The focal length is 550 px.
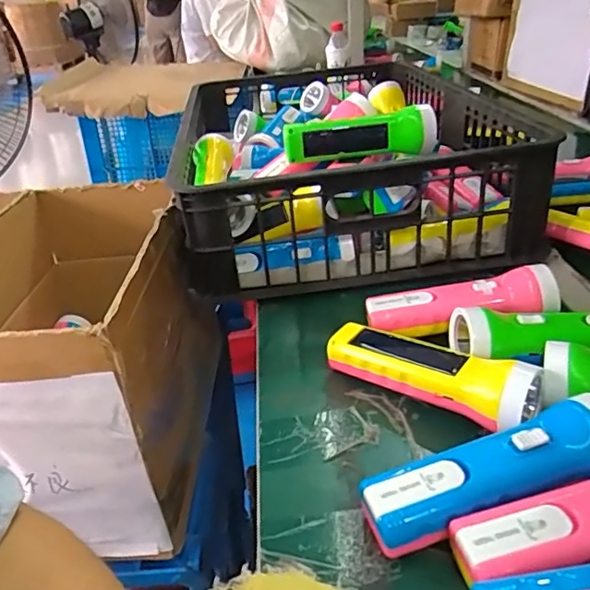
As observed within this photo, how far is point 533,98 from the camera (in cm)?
125.0

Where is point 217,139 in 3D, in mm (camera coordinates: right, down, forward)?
(-102, -205, 710)

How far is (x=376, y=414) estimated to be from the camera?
43.5cm

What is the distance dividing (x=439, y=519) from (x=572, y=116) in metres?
1.02

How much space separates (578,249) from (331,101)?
1.518ft

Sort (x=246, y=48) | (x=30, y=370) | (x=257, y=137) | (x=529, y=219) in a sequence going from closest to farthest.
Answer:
(x=30, y=370) < (x=529, y=219) < (x=257, y=137) < (x=246, y=48)

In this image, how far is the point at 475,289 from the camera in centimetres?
49.9

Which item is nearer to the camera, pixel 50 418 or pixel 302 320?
pixel 50 418

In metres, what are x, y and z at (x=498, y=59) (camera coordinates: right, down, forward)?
(0.535, -0.621, 1.436)

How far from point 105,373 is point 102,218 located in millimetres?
371

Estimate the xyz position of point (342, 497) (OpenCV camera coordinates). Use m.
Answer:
(0.031, 0.133, 0.375)

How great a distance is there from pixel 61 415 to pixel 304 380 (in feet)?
0.66

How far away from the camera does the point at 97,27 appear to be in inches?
77.69

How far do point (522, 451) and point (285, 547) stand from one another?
154mm

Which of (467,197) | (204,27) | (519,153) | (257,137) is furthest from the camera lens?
(204,27)

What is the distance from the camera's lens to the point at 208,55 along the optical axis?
227.5 centimetres

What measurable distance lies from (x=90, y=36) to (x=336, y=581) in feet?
7.04

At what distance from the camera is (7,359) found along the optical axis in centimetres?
42.1

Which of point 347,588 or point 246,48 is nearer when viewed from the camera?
point 347,588

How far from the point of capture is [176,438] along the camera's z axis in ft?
1.79

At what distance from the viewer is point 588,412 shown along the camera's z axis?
352 millimetres

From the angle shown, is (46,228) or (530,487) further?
(46,228)

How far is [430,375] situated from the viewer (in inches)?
16.41
